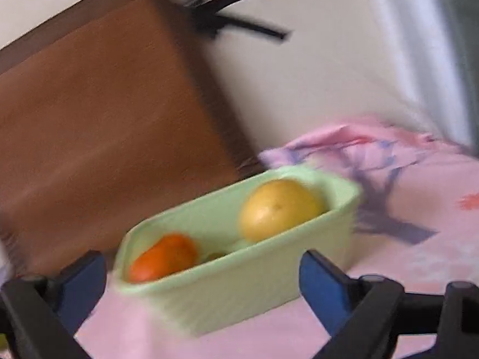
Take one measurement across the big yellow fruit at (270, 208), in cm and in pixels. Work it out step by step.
Actual size: about 6.0 cm
Edge pixels: (238, 223), (311, 190)
Size in the image = sqrt((311 - 238)^2 + (223 - 190)^2) = 80 px
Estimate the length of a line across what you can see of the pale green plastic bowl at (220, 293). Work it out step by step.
Actual size: about 14.9 cm
Edge pixels: (126, 296), (357, 205)
Size in the image = sqrt((357 - 126)^2 + (296 - 205)^2) = 248 px
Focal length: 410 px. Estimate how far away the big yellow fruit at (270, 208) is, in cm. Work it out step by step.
Depth = focal length * actual size / size in the image = 410 * 6.0 / 80 = 30.8 cm
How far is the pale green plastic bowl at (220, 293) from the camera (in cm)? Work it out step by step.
Depth = focal length * actual size / size in the image = 410 * 14.9 / 248 = 24.6 cm
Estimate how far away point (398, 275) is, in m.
0.23
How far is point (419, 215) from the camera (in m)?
0.28
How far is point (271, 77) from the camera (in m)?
0.54
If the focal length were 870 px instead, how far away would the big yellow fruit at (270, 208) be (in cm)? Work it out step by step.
Depth = focal length * actual size / size in the image = 870 * 6.0 / 80 = 65.2 cm
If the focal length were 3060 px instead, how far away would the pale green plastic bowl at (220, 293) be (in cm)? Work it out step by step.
Depth = focal length * actual size / size in the image = 3060 * 14.9 / 248 = 183.8 cm
